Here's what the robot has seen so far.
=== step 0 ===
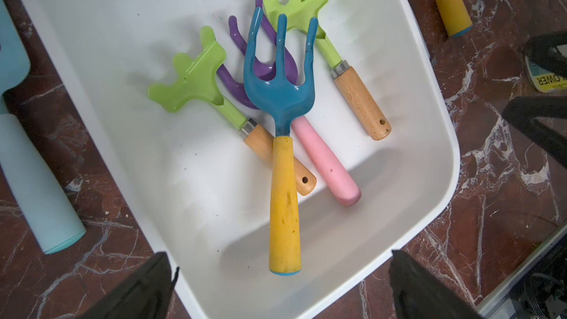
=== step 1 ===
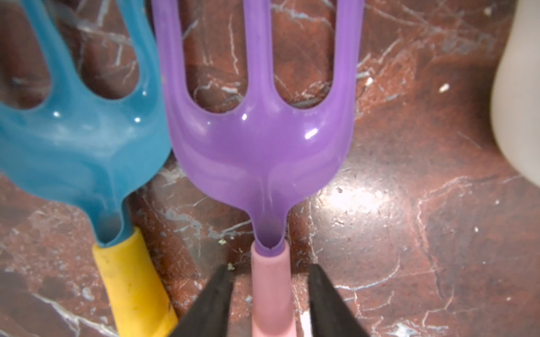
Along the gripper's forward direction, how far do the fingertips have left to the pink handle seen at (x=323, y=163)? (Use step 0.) approx. 12.1 cm
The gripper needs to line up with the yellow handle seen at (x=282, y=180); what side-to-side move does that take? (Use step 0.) 0.3 cm to the right
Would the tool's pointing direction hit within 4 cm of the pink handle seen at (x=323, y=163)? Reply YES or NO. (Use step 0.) NO
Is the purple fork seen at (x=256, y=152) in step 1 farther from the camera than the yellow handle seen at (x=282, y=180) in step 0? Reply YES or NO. NO
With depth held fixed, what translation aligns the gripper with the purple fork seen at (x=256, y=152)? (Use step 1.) 0.5 cm to the left and 6.0 cm up
